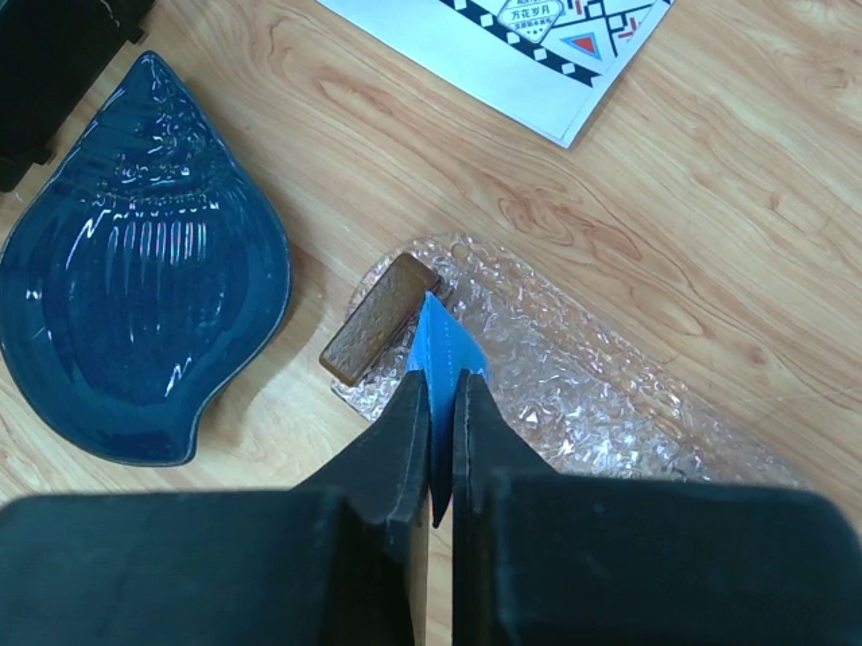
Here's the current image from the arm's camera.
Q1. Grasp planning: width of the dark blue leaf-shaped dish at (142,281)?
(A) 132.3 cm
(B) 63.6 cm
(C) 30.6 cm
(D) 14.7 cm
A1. (D)

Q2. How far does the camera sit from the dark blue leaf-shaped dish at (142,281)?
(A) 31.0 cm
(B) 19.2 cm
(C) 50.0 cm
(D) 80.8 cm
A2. (A)

